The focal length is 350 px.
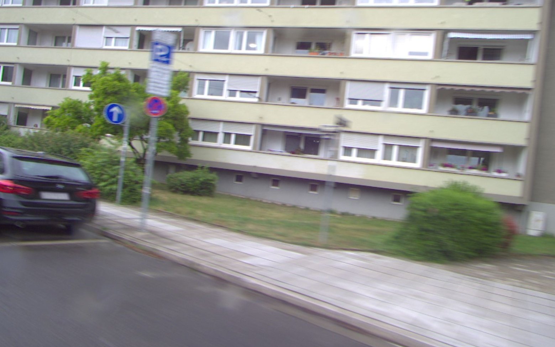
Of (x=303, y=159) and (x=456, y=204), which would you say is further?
(x=303, y=159)

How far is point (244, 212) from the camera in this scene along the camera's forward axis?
41.8ft

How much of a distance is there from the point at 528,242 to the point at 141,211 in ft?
42.3

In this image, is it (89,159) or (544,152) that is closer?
(89,159)

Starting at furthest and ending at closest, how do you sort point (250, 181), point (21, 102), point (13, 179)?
point (21, 102)
point (250, 181)
point (13, 179)

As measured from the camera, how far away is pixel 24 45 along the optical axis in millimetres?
26933

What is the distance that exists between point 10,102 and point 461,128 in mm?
30008

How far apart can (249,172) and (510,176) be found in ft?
47.4

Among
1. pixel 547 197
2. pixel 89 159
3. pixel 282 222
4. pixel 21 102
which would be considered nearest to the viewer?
pixel 282 222

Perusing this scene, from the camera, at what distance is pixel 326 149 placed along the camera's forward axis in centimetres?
2062

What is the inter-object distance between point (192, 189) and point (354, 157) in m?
8.63

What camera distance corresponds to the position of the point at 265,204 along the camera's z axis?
18.0 meters

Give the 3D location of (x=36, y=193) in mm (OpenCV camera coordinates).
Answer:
(-3934, 317, 6077)

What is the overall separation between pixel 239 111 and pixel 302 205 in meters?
6.53

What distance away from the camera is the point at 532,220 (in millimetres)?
16315

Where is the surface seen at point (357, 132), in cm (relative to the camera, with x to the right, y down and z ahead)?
(438, -214, 1897)

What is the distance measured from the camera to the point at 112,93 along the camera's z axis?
16329 millimetres

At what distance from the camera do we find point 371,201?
19112mm

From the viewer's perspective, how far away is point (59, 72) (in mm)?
27435

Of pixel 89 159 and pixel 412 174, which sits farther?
pixel 412 174

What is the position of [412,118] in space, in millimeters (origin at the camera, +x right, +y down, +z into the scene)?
(7054, -2769, 17999)

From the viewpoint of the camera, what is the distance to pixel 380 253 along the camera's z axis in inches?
308

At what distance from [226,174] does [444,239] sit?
15.7 metres
